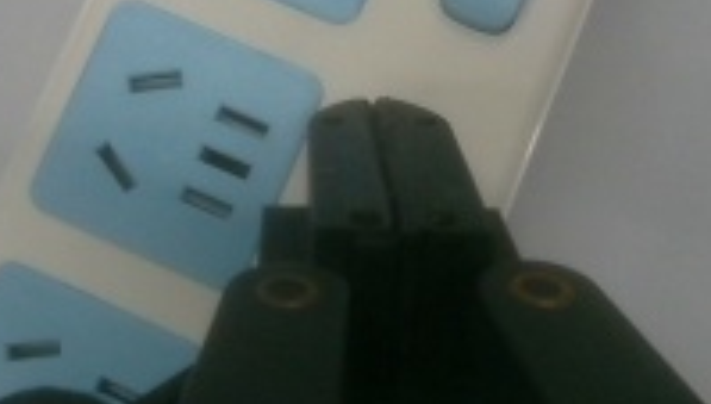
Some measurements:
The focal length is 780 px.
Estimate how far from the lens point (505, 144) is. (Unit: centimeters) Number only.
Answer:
11
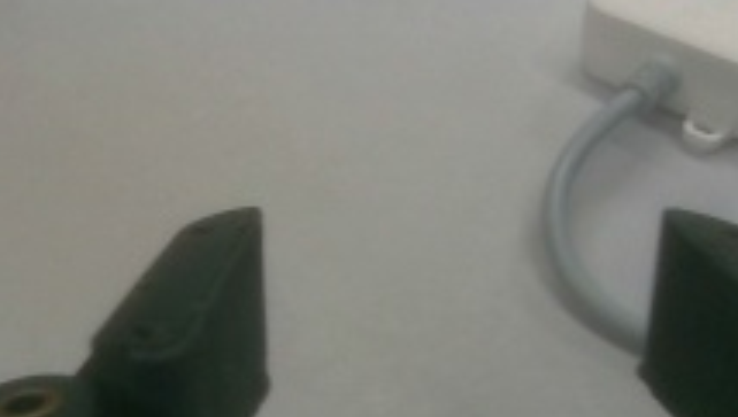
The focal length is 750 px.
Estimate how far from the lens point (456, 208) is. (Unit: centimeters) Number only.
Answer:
23
